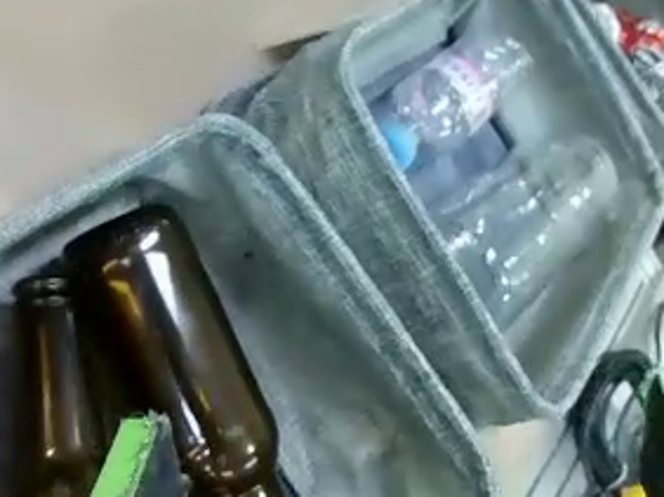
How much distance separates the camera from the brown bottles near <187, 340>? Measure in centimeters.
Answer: 33.2 cm
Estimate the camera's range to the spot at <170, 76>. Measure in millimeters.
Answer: 450 mm
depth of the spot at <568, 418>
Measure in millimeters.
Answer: 812 mm
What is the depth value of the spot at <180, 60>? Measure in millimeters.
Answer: 459 mm
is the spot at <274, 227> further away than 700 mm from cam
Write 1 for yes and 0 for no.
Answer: 0
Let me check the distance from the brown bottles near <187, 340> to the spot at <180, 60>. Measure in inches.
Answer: 7.5 in
